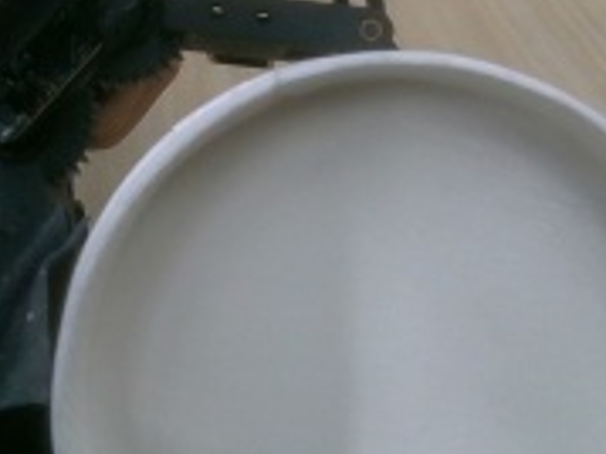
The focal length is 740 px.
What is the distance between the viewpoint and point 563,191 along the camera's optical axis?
7.7cm

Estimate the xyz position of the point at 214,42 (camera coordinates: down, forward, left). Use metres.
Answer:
(-0.040, 0.156, 0.019)

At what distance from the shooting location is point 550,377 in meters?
0.08

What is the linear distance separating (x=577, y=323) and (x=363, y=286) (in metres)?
0.02

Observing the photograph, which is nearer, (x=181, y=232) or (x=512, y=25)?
(x=181, y=232)

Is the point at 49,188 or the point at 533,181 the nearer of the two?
the point at 533,181

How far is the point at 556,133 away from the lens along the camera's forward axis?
0.07m

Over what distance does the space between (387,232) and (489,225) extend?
1.1cm

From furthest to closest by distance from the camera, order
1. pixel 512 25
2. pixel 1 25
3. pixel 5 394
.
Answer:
pixel 512 25 > pixel 1 25 > pixel 5 394

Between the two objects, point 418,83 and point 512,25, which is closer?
point 418,83

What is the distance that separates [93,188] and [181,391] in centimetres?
23.0

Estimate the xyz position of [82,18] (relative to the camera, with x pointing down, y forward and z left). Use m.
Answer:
(-0.041, 0.141, 0.043)

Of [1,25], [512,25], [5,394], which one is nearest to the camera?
[5,394]

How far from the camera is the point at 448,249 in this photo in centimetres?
7.6

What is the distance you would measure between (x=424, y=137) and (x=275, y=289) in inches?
0.86

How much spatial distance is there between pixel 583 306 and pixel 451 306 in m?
0.01

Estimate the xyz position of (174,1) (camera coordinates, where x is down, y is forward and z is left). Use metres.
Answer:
(-0.048, 0.152, 0.027)

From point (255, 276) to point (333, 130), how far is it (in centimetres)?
1.7

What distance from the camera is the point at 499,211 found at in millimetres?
77

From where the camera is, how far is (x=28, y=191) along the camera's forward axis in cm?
14.8

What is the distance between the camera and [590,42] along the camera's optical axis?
1.008 feet

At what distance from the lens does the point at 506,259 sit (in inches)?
3.01

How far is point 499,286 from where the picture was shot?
0.08 meters
